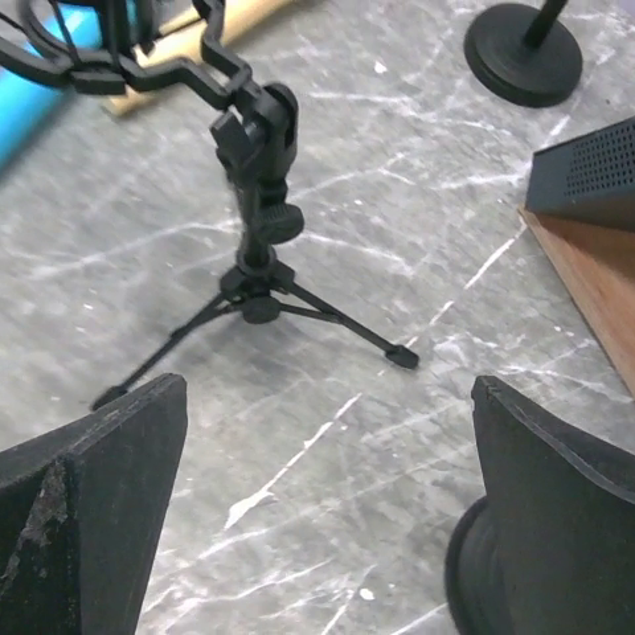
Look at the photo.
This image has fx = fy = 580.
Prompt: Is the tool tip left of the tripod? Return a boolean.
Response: false

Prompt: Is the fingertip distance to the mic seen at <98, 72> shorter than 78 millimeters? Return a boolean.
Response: false

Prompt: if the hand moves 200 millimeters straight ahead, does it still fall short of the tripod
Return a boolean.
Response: false

